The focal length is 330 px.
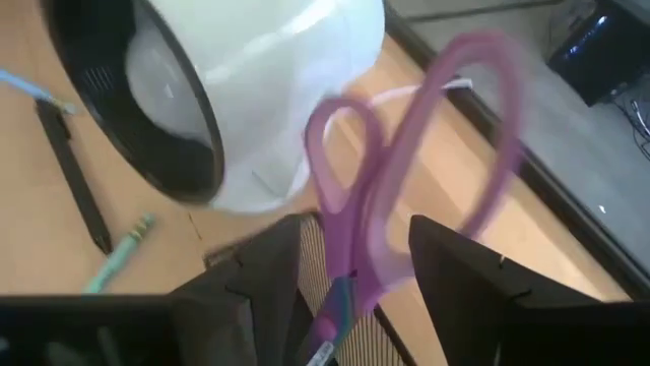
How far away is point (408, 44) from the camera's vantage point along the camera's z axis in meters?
0.419

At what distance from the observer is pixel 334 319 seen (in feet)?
0.432

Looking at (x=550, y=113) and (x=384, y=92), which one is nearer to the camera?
(x=384, y=92)

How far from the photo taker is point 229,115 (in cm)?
12.8

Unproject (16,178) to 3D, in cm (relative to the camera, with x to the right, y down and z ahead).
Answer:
(-20.6, -0.3, 21.9)

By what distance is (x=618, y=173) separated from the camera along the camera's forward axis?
1888 millimetres

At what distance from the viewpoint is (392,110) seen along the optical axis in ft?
1.168

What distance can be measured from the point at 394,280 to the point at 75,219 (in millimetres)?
211

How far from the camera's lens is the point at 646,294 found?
296mm

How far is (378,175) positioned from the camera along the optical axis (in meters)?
0.113

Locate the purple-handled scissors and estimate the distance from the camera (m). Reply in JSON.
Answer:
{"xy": [391, 178], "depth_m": 0.112}

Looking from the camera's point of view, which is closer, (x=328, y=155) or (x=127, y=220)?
(x=127, y=220)

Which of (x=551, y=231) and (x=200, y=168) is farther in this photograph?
(x=551, y=231)

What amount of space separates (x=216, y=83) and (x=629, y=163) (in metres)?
2.574

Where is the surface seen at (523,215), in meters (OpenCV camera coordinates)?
(0.198, 0.031, 0.323)

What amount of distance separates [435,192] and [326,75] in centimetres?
18.6

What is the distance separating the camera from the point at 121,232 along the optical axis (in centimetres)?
21.7

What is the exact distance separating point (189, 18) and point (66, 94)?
0.746 ft
